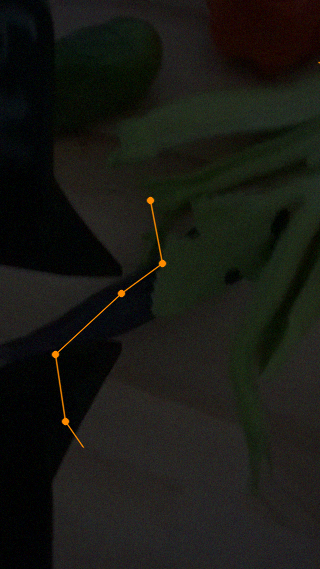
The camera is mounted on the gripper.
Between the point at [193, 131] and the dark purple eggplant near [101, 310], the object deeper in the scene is the dark purple eggplant near [101, 310].
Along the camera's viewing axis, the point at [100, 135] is 17.3 cm out.
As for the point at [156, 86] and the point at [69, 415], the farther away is the point at [156, 86].
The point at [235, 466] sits 16.9 cm from the camera.
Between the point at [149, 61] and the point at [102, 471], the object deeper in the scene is the point at [102, 471].
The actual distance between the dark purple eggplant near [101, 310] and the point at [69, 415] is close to 9.7 cm.
